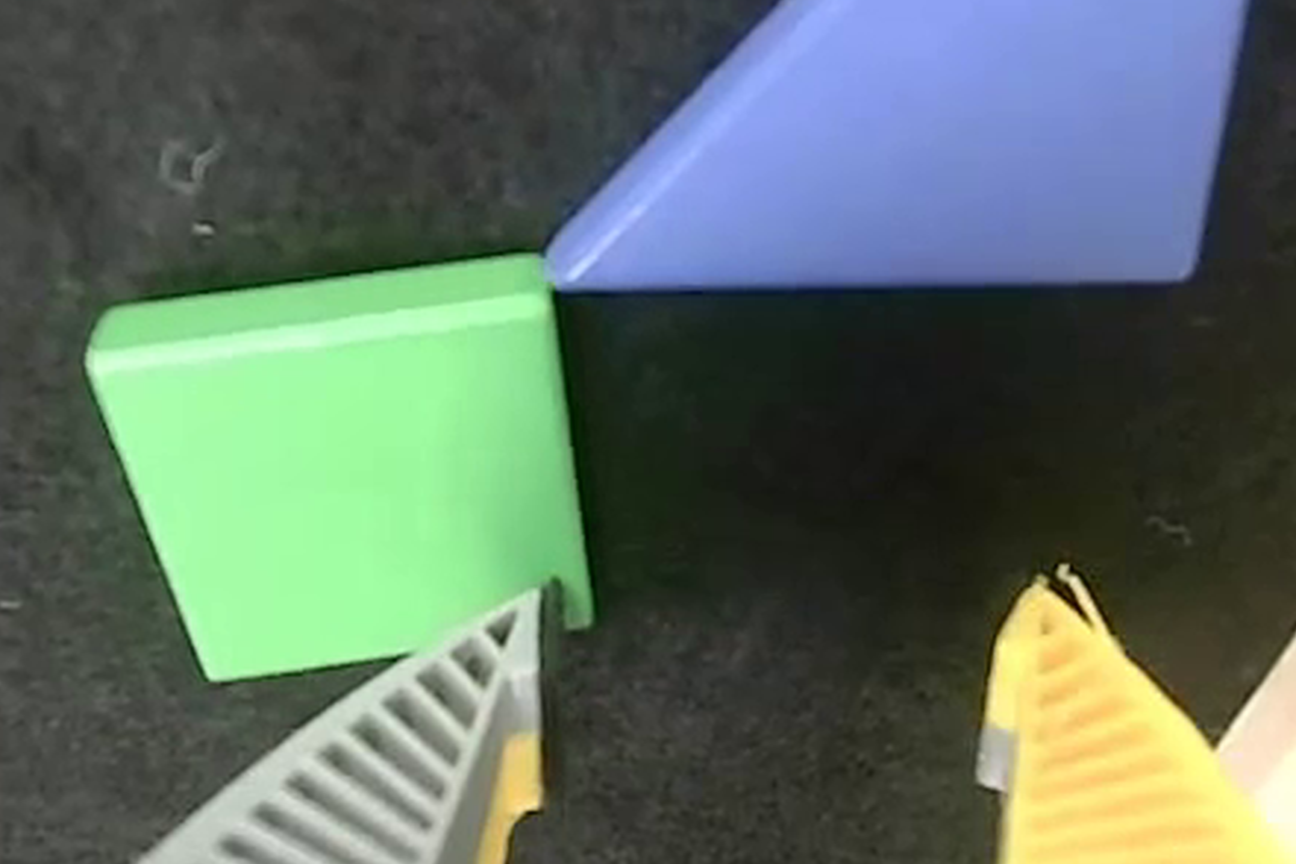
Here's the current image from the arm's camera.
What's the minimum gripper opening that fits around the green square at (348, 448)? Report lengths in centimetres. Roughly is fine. 4 cm
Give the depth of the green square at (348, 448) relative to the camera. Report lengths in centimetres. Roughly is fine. 11 cm
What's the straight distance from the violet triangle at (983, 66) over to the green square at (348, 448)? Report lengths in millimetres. 56 mm
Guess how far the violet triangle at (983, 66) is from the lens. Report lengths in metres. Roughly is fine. 0.09 m
